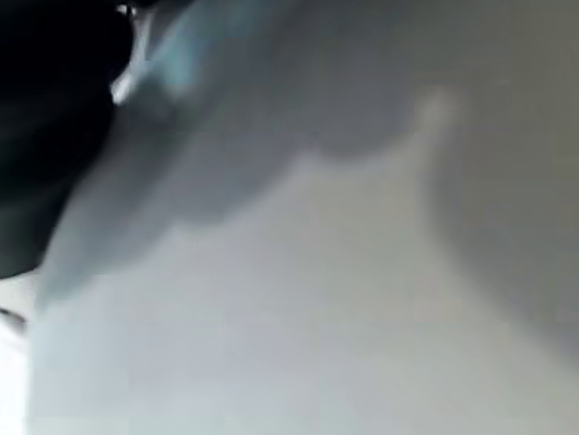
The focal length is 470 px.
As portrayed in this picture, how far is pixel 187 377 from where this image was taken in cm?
8.6

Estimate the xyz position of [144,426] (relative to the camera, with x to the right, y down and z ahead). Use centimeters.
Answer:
(-2.8, 4.1, 8.8)

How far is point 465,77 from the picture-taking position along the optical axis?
0.284ft

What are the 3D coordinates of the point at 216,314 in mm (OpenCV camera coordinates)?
(-14, 18, 87)

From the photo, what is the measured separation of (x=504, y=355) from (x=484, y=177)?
0.089ft

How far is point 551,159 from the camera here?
3.20 inches

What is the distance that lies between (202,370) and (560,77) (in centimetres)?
7.7

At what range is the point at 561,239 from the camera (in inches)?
3.05

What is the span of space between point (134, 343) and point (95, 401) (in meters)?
0.017

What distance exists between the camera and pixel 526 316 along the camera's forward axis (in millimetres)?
75

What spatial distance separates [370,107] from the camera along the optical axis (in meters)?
0.088

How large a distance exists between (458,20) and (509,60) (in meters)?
0.011

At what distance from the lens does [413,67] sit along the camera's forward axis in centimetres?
8.8

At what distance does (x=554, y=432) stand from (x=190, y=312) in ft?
0.190

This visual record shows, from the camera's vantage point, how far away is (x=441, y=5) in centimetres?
9.1

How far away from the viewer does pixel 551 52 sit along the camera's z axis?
8.6 centimetres

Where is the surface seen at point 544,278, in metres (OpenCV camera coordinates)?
(0.036, 0.009, 0.076)

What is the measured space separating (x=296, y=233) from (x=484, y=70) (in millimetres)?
41
